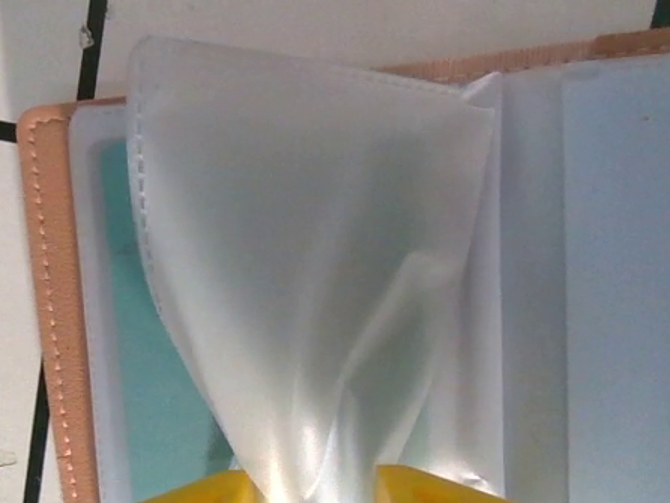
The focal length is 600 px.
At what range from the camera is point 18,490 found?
0.123 meters

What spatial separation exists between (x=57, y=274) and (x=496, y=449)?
89 millimetres

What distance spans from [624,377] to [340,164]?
5.8cm

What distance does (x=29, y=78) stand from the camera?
118 mm

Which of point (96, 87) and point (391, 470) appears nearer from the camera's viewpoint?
point (391, 470)

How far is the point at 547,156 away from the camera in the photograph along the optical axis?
101mm

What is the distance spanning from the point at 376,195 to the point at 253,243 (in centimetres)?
2.2

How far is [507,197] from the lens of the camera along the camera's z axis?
102 millimetres

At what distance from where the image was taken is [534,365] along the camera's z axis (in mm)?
101

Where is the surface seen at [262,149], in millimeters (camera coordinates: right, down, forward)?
(-12, -17, 99)

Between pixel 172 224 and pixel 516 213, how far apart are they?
58 millimetres

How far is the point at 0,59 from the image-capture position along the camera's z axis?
0.119 metres

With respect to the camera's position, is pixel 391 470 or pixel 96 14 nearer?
pixel 391 470

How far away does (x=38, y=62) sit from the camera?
0.117 metres

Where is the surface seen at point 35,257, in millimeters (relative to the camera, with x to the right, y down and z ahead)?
(-61, 1, 116)

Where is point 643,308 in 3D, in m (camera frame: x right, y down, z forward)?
(0.050, 0.009, 0.098)

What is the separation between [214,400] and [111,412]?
2.3 cm

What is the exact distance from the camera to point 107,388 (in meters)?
0.110

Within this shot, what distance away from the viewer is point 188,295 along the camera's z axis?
0.329 feet
